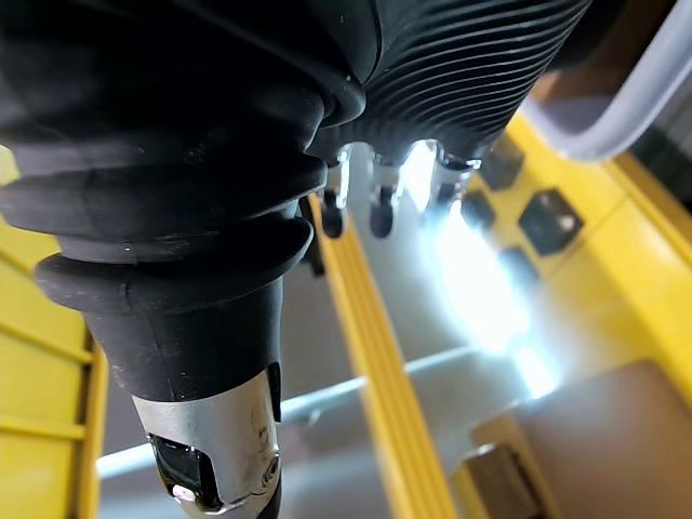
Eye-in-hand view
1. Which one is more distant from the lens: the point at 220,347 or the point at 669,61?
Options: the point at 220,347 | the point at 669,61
the point at 669,61
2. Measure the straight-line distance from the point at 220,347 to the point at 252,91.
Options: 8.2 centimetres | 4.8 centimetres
4.8 centimetres
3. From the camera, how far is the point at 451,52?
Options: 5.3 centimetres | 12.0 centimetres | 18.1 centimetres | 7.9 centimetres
7.9 centimetres
